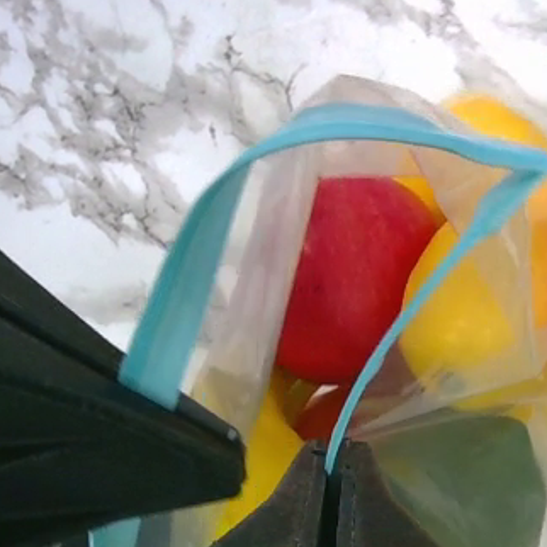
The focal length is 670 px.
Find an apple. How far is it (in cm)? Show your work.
Position in the image: (371, 228)
Endpoints: (298, 267), (402, 293)
Size in the image = sqrt((402 - 298)**2 + (293 - 267)**2) = 107 px
Actual size ~ 3.4 cm
Distance from the camera = focal length * actual size / size in the image = 670 * 3.4 / 107 = 21.3 cm
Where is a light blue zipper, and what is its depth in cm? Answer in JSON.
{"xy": [155, 364], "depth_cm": 13.7}
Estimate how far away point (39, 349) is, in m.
0.12
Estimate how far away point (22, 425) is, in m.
0.13
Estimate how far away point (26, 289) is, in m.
0.13
